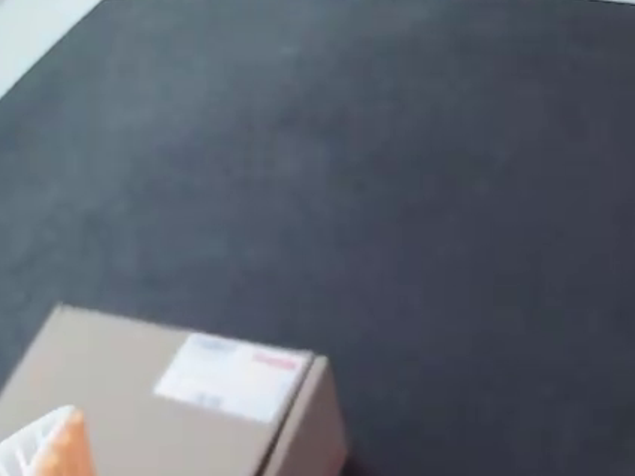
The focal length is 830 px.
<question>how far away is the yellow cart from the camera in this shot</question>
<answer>can't see any yellow cart</answer>
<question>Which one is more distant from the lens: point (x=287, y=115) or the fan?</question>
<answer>fan not visible</answer>
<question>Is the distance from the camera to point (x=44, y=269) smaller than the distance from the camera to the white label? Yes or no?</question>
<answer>no</answer>
